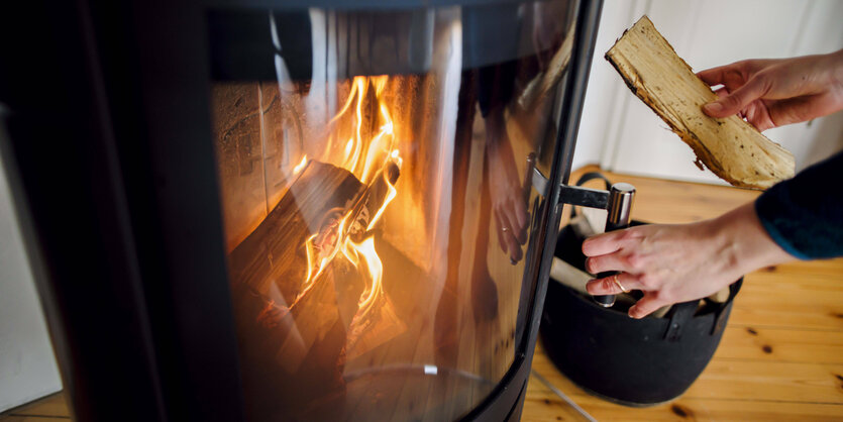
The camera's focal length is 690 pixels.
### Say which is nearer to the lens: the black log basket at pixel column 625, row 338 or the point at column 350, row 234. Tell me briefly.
Should be the point at column 350, row 234.

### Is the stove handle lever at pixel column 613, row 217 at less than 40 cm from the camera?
no

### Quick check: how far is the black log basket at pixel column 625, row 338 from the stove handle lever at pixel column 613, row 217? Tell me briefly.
Close to 36.0 cm.

